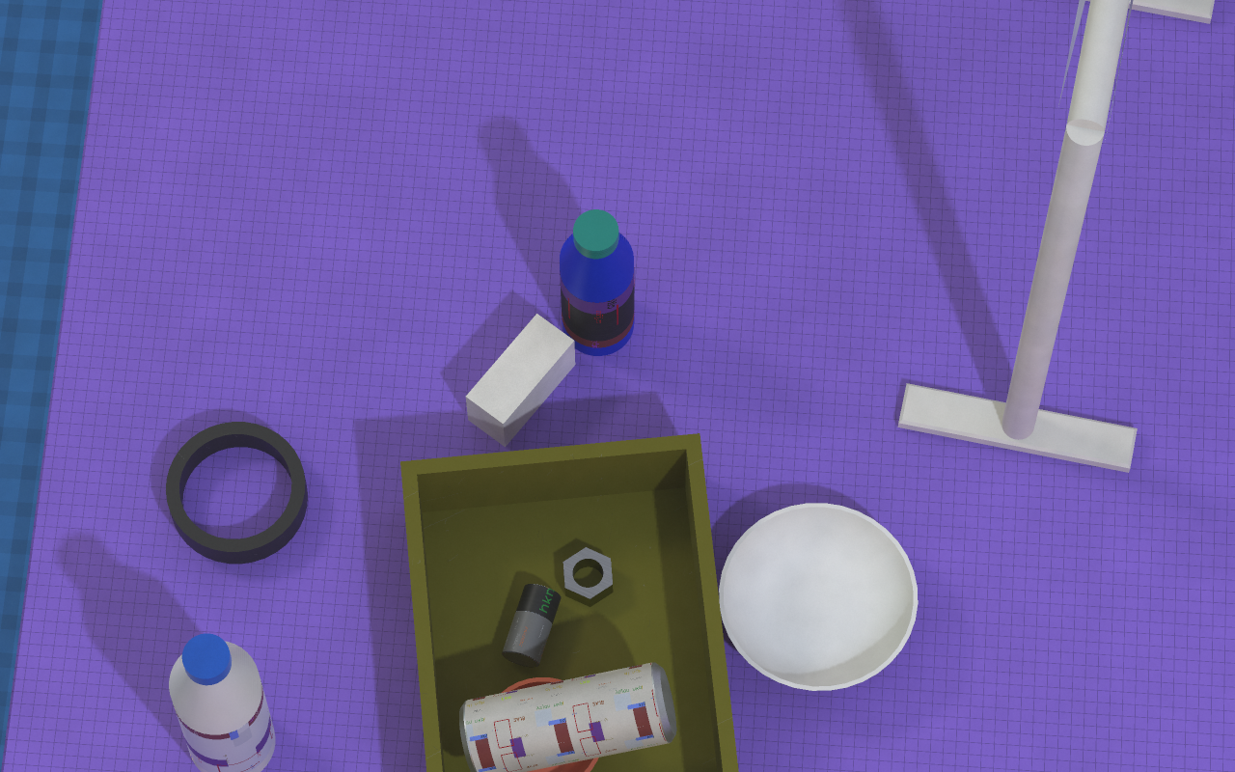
Query: Camera-to-bowl near [818, 596] range?
1. 1.53 m 2. 0.84 m 3. 2.79 m
Result: 3
Query: Camera-to-can near [568, 720] range?
1. 1.32 m 2. 2.66 m 3. 0.66 m
Result: 2
Query: Camera-to-nut near [583, 562] range?
1. 1.65 m 2. 0.98 m 3. 0.58 m 4. 2.79 m
Result: 4
Query: Camera-to-block near [520, 380] range?
1. 1.42 m 2. 2.81 m 3. 0.72 m 4. 5.53 m
Result: 2
Query: Camera-to-point [453, 637] range?
1. 2.78 m 2. 21.58 m 3. 5.50 m 4. 10.90 m
Result: 1
